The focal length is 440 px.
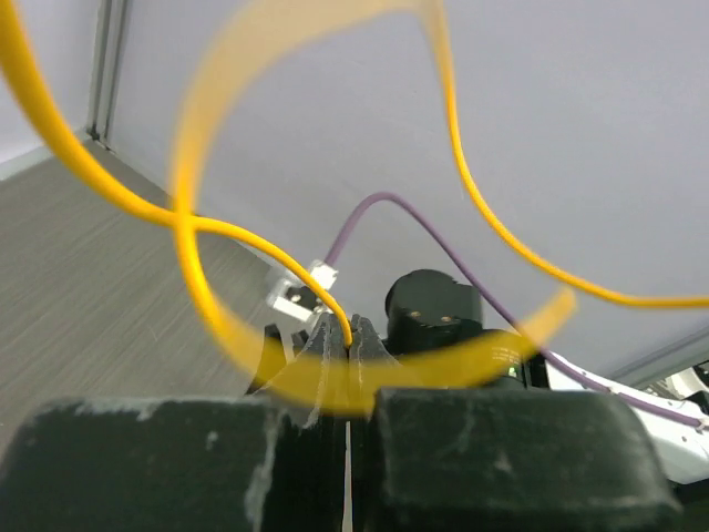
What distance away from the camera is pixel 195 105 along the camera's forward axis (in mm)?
719

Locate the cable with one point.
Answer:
[192, 261]

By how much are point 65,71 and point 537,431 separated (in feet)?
2.785

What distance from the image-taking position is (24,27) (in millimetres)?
562

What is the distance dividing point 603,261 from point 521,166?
0.639 ft

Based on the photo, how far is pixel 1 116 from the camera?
61.7cm

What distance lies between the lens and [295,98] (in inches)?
25.81

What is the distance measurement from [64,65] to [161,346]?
45.7cm

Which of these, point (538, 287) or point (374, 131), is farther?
point (538, 287)

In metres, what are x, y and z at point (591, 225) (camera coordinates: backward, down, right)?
(-0.620, -0.061, 0.338)

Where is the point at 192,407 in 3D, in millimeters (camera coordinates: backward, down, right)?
(-34, 11, -13)

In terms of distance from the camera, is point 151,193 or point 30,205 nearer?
point 30,205

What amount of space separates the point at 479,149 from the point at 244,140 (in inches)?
14.98

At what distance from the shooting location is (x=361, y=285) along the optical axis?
2.720 feet

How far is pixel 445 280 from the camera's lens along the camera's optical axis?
1.113ft

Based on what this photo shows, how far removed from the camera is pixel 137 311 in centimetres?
62.1

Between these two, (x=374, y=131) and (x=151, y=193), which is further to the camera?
(x=151, y=193)

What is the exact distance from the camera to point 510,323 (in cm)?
74.7
